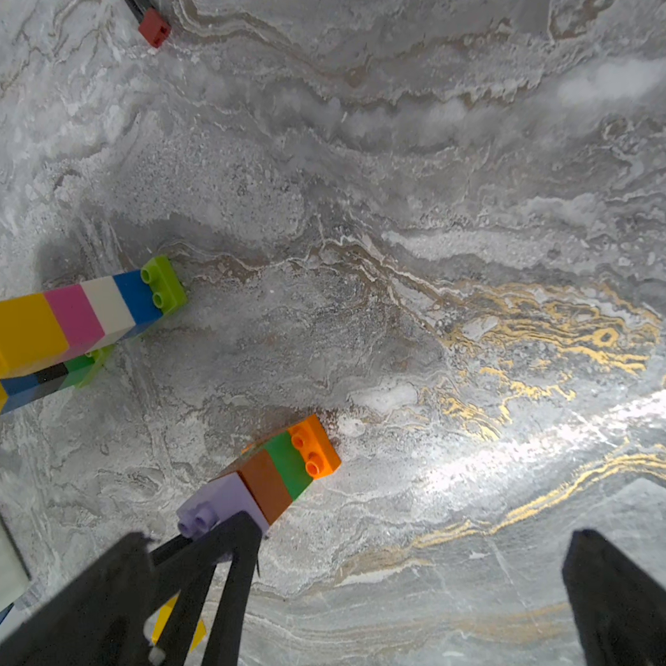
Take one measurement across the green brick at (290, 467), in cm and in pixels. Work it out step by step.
Actual size ≈ 3.2 cm
Opposite edges: (274, 437), (303, 490)
Apparent size = √((303 − 274)² + (490 − 437)²) = 60 px
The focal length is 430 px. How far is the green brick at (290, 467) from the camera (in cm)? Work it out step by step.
Distance = focal length × actual size ÷ apparent size = 430 × 3.2 ÷ 60 = 22.9 cm
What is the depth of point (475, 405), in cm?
19.8
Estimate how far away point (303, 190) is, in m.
0.214
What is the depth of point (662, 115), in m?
0.141
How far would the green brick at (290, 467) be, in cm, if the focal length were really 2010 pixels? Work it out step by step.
Distance = focal length × actual size ÷ apparent size = 2010 × 3.2 ÷ 60 = 107.2 cm
